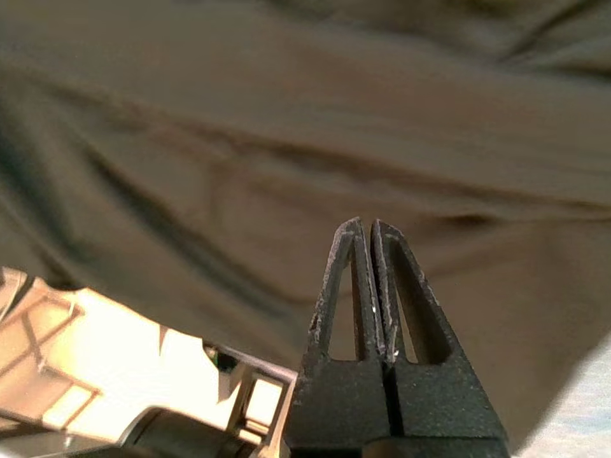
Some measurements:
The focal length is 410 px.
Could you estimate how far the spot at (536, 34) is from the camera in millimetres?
Estimated at 165 mm.
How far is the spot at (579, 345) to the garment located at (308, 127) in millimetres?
It's about 180 mm.
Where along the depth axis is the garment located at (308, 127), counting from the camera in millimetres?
That's 199 mm.
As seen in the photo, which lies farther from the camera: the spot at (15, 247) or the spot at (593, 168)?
The spot at (15, 247), I'd say.
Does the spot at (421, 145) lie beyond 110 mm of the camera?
Yes
